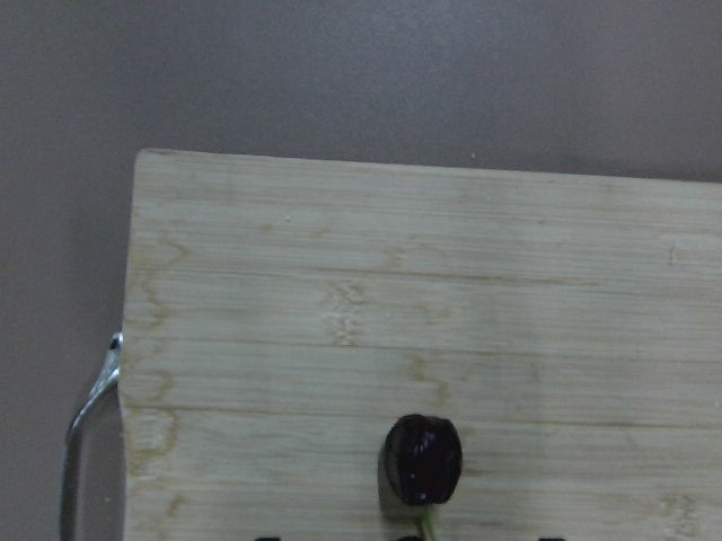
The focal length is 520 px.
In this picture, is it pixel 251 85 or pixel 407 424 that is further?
pixel 251 85

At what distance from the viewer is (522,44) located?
204 millimetres

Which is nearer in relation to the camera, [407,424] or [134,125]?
[407,424]

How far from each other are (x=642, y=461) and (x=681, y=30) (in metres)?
0.167

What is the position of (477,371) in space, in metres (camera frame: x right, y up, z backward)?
(0.039, -0.035, -0.177)

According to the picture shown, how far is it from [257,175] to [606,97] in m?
0.138

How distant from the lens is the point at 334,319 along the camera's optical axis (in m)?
0.175

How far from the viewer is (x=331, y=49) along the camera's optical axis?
0.656 ft

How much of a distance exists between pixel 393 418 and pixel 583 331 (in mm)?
72

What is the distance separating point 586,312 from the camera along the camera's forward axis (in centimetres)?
18.1

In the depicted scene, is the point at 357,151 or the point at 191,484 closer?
the point at 191,484

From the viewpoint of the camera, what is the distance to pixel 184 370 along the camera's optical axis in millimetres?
171

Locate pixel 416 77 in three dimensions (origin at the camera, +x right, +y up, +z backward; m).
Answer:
(0.021, 0.074, -0.201)

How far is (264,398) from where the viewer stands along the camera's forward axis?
0.172 m

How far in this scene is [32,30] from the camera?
0.639ft

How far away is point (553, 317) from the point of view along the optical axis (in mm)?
180

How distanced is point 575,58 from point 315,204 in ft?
0.393

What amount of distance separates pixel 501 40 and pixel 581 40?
3.2cm

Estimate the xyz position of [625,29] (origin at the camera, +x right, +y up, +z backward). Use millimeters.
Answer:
(105, 95, -207)

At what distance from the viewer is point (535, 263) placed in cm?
18.2

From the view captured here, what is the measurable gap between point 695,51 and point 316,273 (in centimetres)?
17.6
